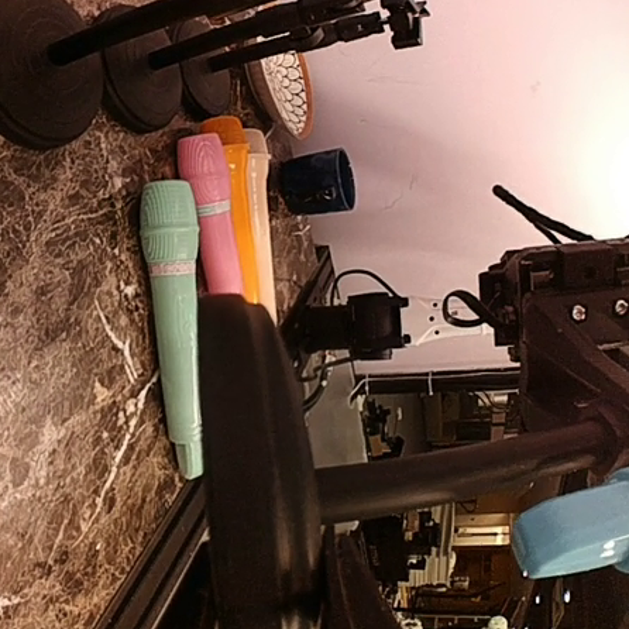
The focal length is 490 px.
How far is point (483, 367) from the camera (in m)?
0.855
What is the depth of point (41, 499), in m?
0.249
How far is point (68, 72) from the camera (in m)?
0.265
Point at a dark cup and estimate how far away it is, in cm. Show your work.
Pixel: (315, 179)
Opposite edges: (312, 153), (321, 213)
Size in the image = √((321 - 312)² + (213 - 153)²) = 61 px
Real size ≈ 8.4 cm
Distance from the camera = focal length × real size / size in the image = 490 × 8.4 / 61 = 67.5 cm
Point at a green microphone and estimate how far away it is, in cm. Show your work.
Pixel: (168, 200)
Opposite edges: (168, 181), (173, 443)
Size in the image = √((173 - 168)² + (443 - 181)²) = 262 px
Real size ≈ 20.0 cm
Distance from the camera = focal length × real size / size in the image = 490 × 20.0 / 262 = 37.4 cm
